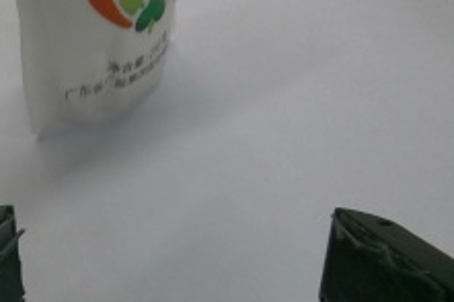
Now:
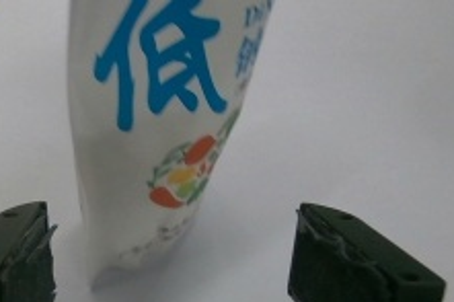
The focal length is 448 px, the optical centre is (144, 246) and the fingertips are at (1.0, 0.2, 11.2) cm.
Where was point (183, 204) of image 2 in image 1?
[132, 26]
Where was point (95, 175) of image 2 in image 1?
out of view
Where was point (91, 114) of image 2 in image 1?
out of view
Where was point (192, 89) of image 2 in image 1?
out of view
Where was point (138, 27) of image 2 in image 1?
out of view
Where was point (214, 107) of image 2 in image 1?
out of view
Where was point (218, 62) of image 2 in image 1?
out of view
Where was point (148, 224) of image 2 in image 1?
[95, 54]
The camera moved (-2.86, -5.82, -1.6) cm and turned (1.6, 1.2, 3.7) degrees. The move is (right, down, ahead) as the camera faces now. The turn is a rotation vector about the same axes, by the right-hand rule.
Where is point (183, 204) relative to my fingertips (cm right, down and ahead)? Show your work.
Match in image 1: (132, 26)
Lens distortion: small
Without the rotation = (132, 26) rotated by (-1.6, -1.2, -3.7) degrees = (109, 43)
Shift in y = 43 − 204 = -161 px
Pixels from centre = 43 − 246 = -203 px
Depth = (focal length × move down − pixels from centre × move ahead) / shift = (448 × (-5.82) − (-203) × (-1.6)) / (-161) = (-2607.36 − 324.8) / (-161) = -2932.16 / (-161) = 18.2 cm
Right of the camera = (x − centre x) × depth / focal length = (183 − 144) × 18.2 / 448 = 1.6 cm
Down from the camera = (y − centre y) × depth / focal length = (204 − 246) × 18.2 / 448 = -1.7 cm
From the fingertips = (right, down, depth) − fingertips = (1.6, -1.7, 18.2) − (1.0, 0.2, 11.2) = (0.6, -1.9, 7.0) cm
Would the fingertips close on that exact spot? no
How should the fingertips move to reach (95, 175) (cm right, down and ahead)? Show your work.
Match in image 1: out of view, so can't triangulate
Depth by eye ≈ 15.7 cm
Right of the camera = (x − centre x) × depth / focal length = (95 − 144) × 15.7 / 448 = -1.7 cm
Down from the camera = (y − centre y) × depth / focal length = (175 − 246) × 15.7 / 448 = -2.5 cm
From the fingertips = (right, down, depth) − fingertips = (-1.7, -2.5, 15.7) − (1.0, 0.2, 11.2) = (-2.7, -2.7, 4.5) cm
Would the fingertips close on that exact spot? no
